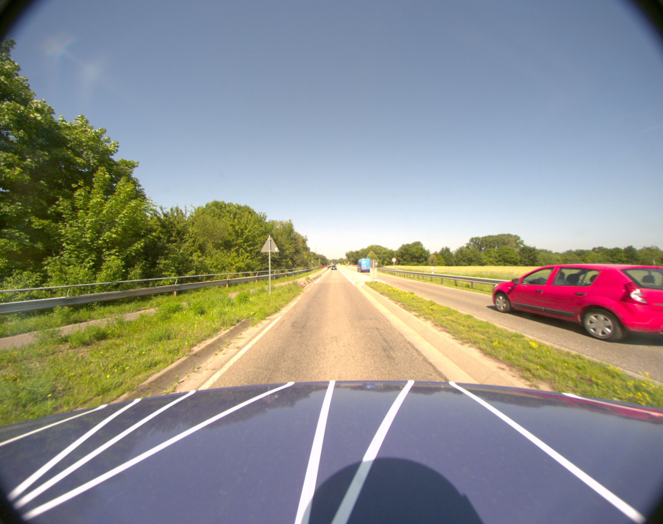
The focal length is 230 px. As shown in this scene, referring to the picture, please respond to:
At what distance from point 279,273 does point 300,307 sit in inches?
677

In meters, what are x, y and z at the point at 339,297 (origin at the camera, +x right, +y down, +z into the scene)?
(0.33, 1.64, 11.50)

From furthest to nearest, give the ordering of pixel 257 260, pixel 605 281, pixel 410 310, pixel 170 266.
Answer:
pixel 257 260 → pixel 170 266 → pixel 410 310 → pixel 605 281

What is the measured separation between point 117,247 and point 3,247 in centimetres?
320

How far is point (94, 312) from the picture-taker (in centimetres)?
866

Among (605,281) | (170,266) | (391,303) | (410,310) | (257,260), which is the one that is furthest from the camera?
(257,260)

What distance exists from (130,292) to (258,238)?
1671 centimetres

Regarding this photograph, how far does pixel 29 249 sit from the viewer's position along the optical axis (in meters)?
8.89

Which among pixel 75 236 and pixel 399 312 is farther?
pixel 75 236

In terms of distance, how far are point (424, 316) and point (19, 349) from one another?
10268 mm

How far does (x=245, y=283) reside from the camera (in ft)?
62.3

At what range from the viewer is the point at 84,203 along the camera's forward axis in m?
9.42

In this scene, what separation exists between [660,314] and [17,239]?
17.9 meters

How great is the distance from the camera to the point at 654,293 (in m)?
3.82

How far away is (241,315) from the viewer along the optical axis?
7104 mm

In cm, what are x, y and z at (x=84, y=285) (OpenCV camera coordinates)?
(-919, 76, 862)

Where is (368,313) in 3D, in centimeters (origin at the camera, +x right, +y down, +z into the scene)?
(133, 179, 858)

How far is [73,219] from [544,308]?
59.8ft

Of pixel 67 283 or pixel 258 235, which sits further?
pixel 258 235

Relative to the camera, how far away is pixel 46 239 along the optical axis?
9771 mm

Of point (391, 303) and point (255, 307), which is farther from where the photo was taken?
point (391, 303)

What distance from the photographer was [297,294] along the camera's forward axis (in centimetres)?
1232

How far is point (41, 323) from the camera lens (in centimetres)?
719
